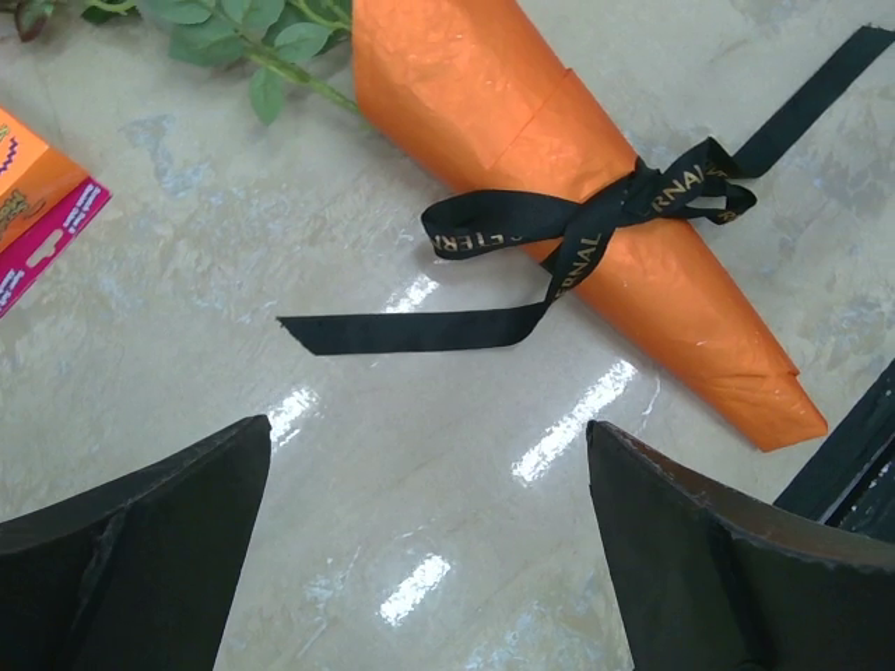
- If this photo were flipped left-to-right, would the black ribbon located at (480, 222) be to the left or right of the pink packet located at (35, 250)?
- left
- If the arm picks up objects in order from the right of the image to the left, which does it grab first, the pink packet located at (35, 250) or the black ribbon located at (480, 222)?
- the black ribbon
